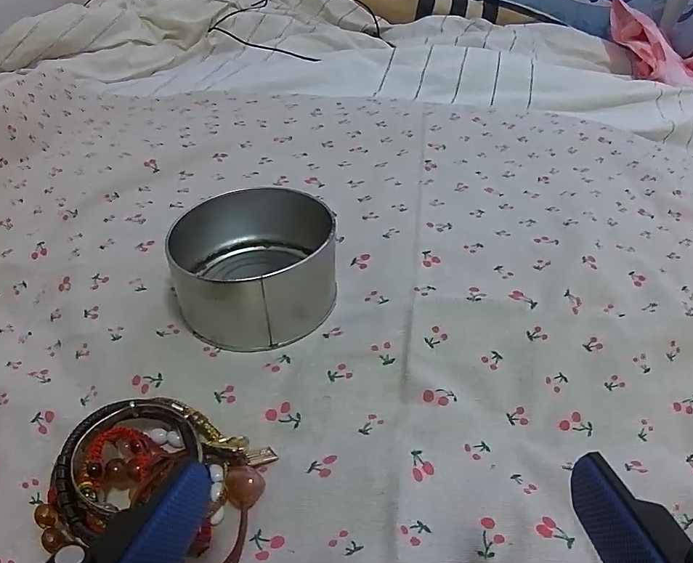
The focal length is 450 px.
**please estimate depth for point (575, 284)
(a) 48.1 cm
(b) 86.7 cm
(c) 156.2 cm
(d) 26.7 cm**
d

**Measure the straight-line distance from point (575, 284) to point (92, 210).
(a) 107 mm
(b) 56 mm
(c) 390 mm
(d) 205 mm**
c

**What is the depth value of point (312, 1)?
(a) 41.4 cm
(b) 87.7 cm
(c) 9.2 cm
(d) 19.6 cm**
b

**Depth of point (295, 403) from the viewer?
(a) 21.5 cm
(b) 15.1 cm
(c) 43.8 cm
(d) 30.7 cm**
a

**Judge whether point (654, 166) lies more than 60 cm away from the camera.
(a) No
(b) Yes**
a

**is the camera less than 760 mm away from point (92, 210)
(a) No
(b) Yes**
b

